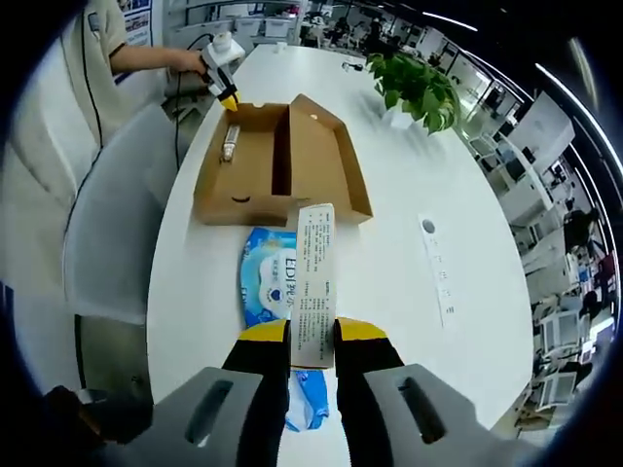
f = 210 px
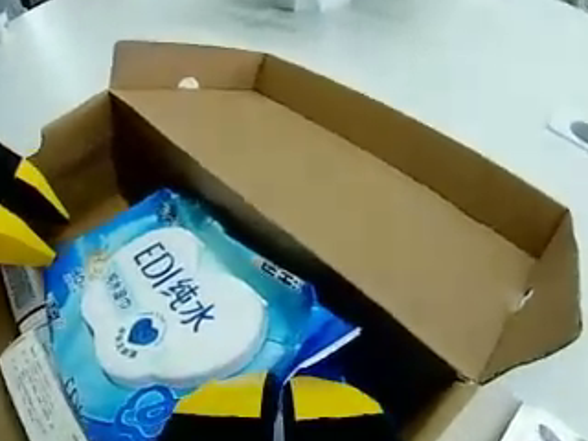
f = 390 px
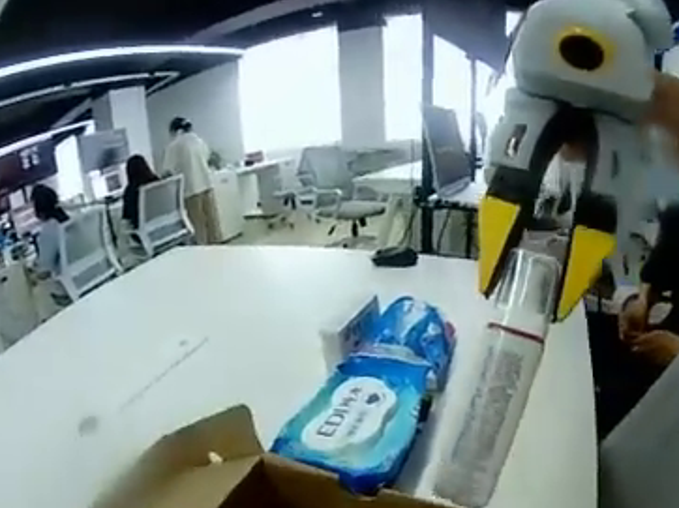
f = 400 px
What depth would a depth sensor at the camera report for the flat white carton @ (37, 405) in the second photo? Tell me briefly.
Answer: Around 13.1 cm.
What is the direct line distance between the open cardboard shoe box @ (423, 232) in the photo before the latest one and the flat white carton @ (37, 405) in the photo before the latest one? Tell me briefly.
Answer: Around 20.7 cm, point to point.
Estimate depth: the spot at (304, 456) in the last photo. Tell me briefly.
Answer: Somewhere near 30.6 cm.
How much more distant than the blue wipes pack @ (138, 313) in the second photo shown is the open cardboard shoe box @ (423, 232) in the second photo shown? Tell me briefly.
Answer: Depth difference is 3.6 cm.
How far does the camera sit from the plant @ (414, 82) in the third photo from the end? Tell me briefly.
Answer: The camera is 45.4 cm from the plant @ (414, 82) in the third photo from the end.
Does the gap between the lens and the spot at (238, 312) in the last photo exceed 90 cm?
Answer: Nope.
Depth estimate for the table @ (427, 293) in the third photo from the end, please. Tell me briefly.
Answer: Maybe 36.6 cm.
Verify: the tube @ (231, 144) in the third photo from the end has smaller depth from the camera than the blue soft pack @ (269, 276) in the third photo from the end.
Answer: Nope.
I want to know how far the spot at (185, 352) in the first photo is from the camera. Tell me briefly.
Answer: Maybe 23.5 cm.
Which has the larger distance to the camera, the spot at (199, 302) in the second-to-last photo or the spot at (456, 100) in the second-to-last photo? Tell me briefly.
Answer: I'd go with the spot at (456, 100) in the second-to-last photo.
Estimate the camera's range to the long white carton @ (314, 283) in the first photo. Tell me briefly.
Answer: 12.5 cm.
